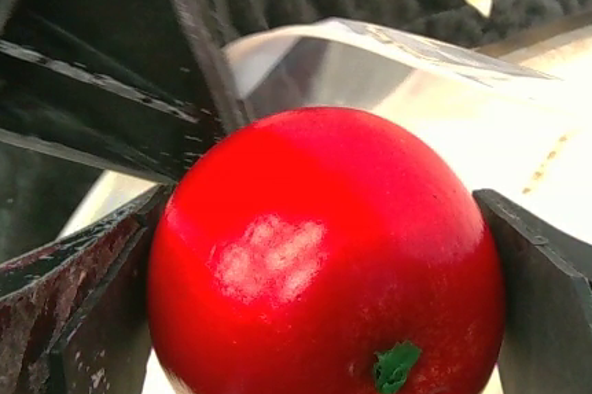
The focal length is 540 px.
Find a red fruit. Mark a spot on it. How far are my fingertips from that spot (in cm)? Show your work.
Where the fingertips would meet: at (327, 204), depth ≈ 14.9 cm
Red fruit: at (327, 264), depth ≈ 9.0 cm
Forward = object depth − fingertip depth = 9.0 − 14.9 = -5.9 cm
Right of the fingertips ≈ 0.2 cm
Down from the fingertips ≈ 0.2 cm
Straight-line distance = √(forward² + right² + down²) = √((-5.9)² + 0.2² + 0.2²) = 5.9 cm
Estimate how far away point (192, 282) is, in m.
0.095
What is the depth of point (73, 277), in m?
0.089
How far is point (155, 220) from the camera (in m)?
0.126
